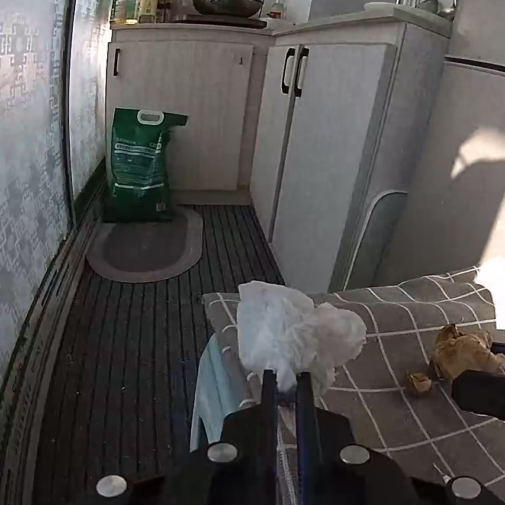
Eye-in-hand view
To slip past the green bag at [136, 174] without contact, should the gripper travel along the right or left part of the frame?
right
If the green bag at [136, 174] gets towed away from the middle of the image, which side goes first, right or left?
left
